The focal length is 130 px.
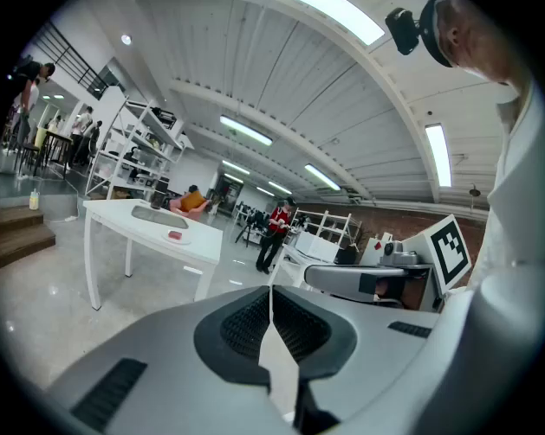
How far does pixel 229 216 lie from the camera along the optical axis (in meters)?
5.300

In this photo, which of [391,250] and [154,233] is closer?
[391,250]

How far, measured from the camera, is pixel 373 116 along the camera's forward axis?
1373 mm

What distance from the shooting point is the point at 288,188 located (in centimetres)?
543.7

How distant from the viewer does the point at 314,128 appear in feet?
7.296

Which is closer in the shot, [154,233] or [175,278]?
[154,233]

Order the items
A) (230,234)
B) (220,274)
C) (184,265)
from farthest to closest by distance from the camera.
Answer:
(230,234) > (220,274) > (184,265)

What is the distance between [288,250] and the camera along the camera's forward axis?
1609 mm

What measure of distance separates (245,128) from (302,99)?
1.298 meters

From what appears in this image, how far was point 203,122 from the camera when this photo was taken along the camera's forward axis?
3.261 metres

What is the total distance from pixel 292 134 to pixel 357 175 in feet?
6.691

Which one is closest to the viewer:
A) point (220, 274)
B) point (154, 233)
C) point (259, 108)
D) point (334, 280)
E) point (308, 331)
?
point (308, 331)

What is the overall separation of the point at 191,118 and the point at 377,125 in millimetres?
4729

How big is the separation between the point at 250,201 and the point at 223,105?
3806 mm

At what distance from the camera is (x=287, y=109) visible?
199.8 centimetres

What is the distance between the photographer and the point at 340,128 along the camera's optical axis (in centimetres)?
194.2

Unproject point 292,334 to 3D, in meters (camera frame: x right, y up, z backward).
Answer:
(0.014, -0.082, -0.073)

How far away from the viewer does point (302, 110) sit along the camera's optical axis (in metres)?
1.890

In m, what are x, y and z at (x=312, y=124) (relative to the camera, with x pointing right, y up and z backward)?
(0.758, 1.779, -2.142)

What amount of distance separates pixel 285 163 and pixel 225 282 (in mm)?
3970

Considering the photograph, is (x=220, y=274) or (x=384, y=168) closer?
(x=220, y=274)

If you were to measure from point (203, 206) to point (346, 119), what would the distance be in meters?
3.305

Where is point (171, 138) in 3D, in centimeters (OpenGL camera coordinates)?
(-229.7, 182.8, -231.2)
